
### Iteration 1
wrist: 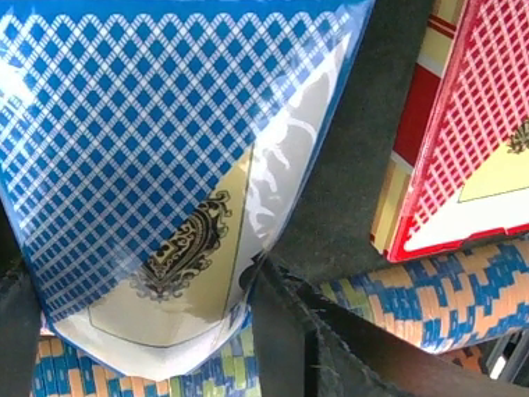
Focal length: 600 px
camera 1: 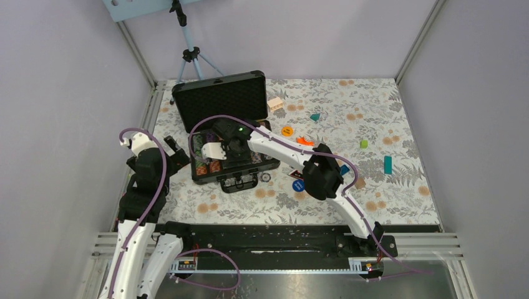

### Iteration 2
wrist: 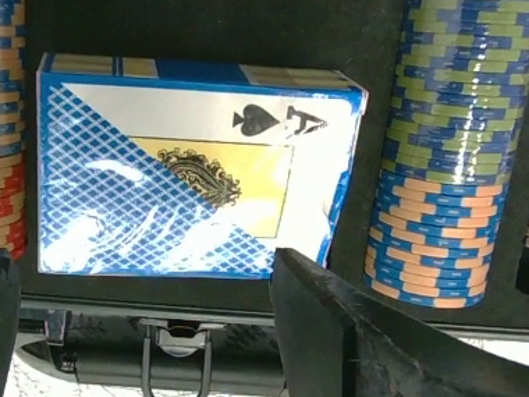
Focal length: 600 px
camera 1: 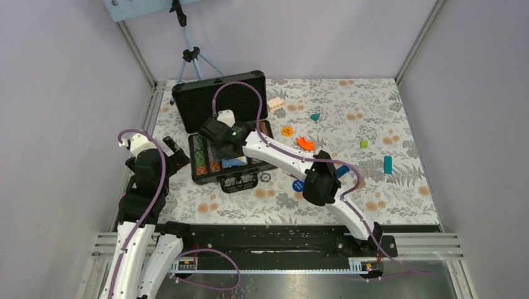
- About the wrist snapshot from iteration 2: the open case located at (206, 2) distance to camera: 7.2 inches
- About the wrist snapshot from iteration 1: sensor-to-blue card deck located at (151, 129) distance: 4.0 inches
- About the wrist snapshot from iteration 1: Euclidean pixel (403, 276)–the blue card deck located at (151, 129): 4.8 inches
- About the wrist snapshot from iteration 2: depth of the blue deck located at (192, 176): 6.8 inches
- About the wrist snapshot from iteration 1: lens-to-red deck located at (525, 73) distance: 6.3 inches
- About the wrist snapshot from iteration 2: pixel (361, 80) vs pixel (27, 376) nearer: pixel (361, 80)
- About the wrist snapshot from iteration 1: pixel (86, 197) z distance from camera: 4.3 inches
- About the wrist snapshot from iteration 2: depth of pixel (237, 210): 7.2 inches
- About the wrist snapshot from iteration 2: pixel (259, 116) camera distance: 6.7 inches
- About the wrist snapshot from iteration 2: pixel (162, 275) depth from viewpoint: 7.5 inches
